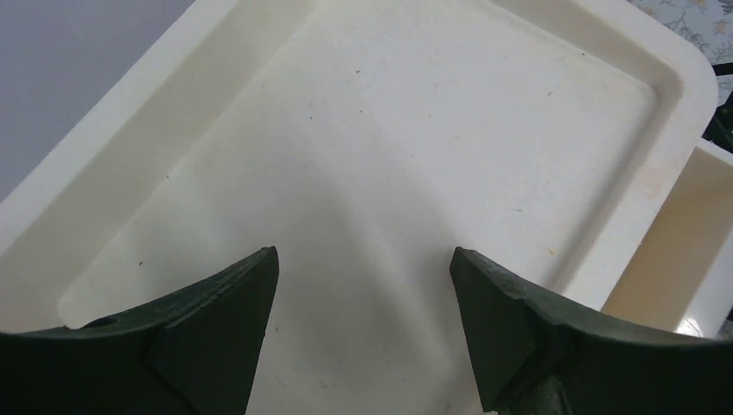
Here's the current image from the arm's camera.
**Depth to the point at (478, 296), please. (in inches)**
roughly 4.6 in

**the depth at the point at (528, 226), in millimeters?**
roughly 151 mm

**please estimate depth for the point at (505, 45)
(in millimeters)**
roughly 171 mm

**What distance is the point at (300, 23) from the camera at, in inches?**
roughly 7.1 in

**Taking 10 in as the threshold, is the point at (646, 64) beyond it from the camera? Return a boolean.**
false

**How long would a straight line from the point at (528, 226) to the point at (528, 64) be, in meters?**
roughly 0.075 m

